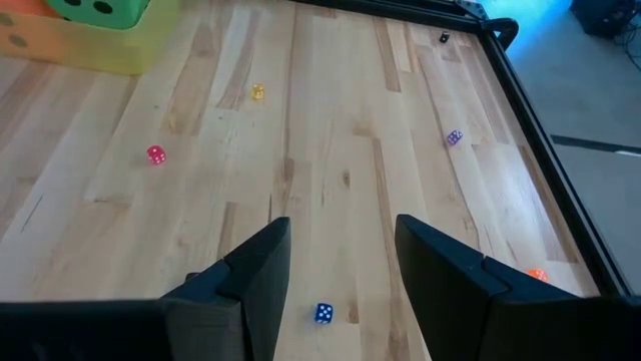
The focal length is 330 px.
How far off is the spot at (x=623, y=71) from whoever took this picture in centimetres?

243.1

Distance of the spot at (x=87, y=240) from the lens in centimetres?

28.4

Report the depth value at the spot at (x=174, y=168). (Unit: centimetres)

33.9

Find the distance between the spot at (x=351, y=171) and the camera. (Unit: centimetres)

38.0

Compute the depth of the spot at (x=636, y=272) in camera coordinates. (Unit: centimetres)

143.5

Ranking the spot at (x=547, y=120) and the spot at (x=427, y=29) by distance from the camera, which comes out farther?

spot at (x=547, y=120)

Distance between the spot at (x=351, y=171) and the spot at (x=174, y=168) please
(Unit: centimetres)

19.2

